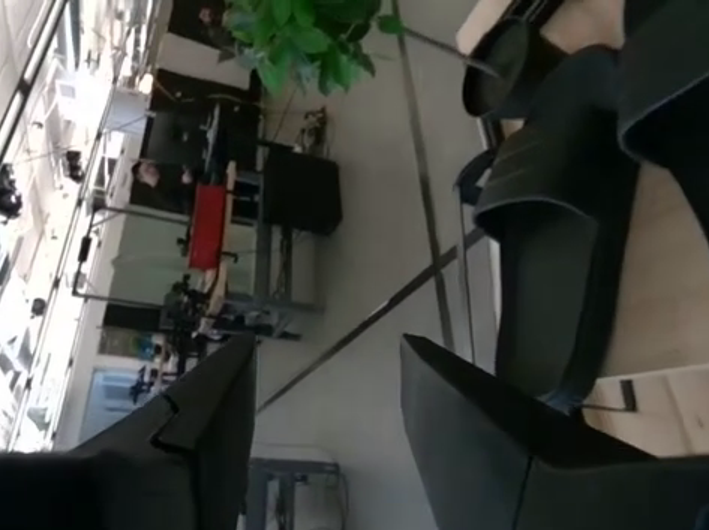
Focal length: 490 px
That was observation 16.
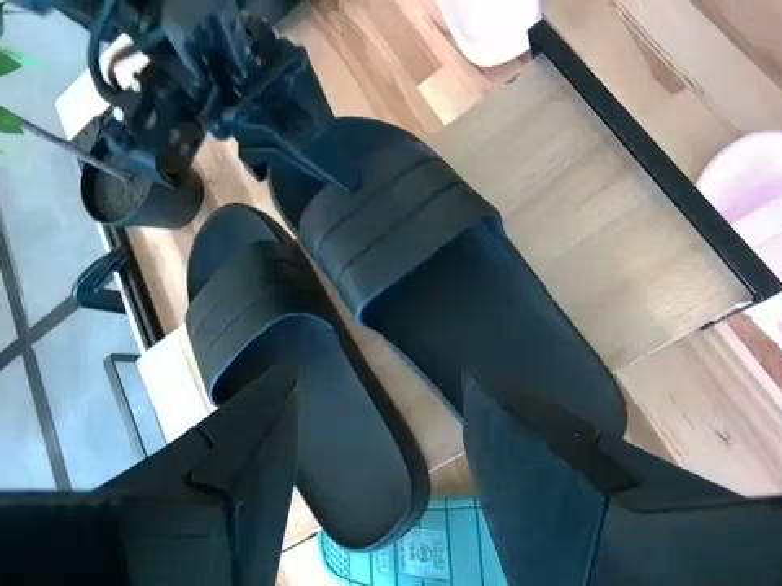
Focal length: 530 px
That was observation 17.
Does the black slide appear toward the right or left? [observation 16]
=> right
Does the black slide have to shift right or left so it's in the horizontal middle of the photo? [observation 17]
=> right
